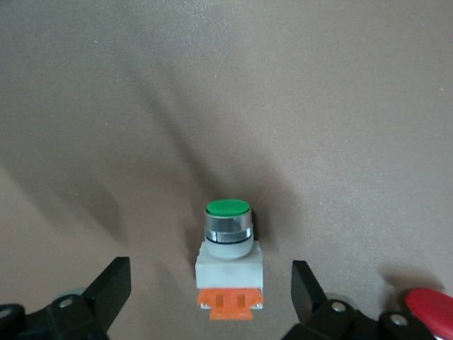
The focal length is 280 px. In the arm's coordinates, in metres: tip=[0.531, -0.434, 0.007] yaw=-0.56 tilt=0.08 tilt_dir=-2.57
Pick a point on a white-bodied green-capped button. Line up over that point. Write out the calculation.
White-bodied green-capped button: pixel (228, 265)
Going straight down, the gripper lands at: (211, 276)
Offset right in the image ≈ 0.011 m
Offset up in the image ≈ 0.016 m
Image right, in the arm's axes = (cos(yaw), sin(yaw)) = (cos(-0.56), sin(-0.56)) = (0.847, -0.531)
Image up, in the arm's axes = (-sin(yaw), cos(yaw)) = (0.531, 0.847)
Move = offset right × image right + offset up × image up = 0.011 × (0.847, -0.531) + 0.016 × (0.531, 0.847) = (0.018, 0.008) m
Goal = tip + move = (0.531, -0.434) + (0.018, 0.008) = (0.549, -0.426) m
Distance to move = √(0.018² + 0.008²) = 0.01970 m
Lined up to begin with (within 0.02 m)? 0.01970 < 0.02, so yes
